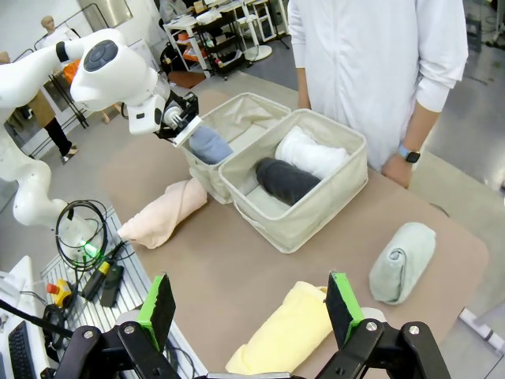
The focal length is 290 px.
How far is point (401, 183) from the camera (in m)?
0.671
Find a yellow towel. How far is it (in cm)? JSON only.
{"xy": [288, 337], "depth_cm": 43.4}
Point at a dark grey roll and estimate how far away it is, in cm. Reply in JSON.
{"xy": [288, 183], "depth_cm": 63.3}
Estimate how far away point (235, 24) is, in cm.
288.6
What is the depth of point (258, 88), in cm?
274.8
